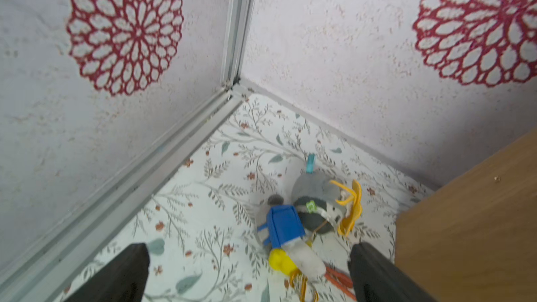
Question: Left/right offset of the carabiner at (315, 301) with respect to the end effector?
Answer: Right by 73 mm.

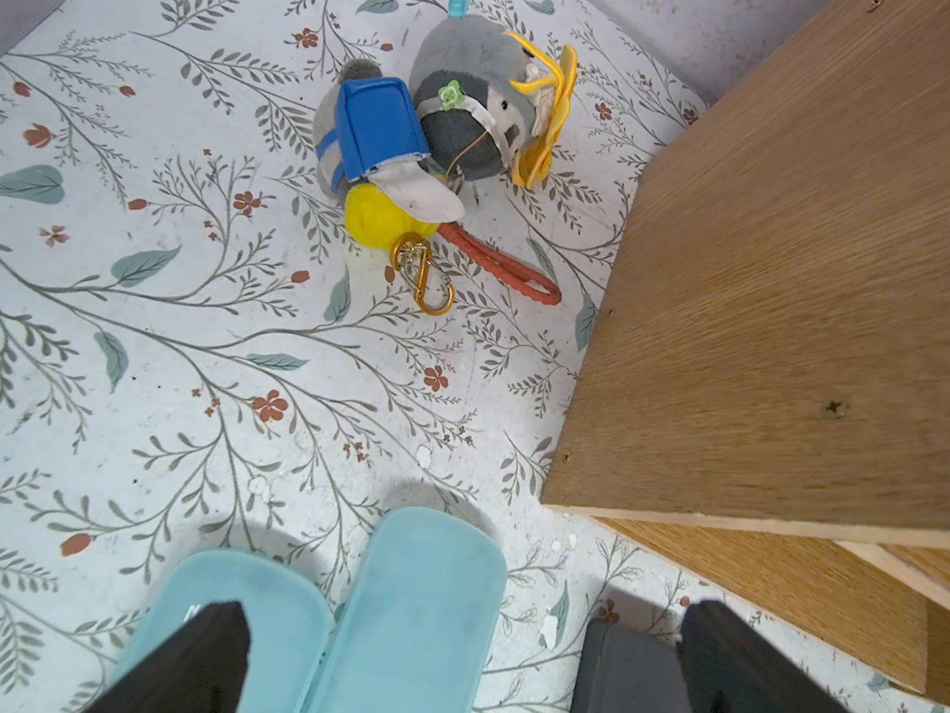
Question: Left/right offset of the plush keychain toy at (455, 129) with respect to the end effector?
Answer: Left by 12 mm.

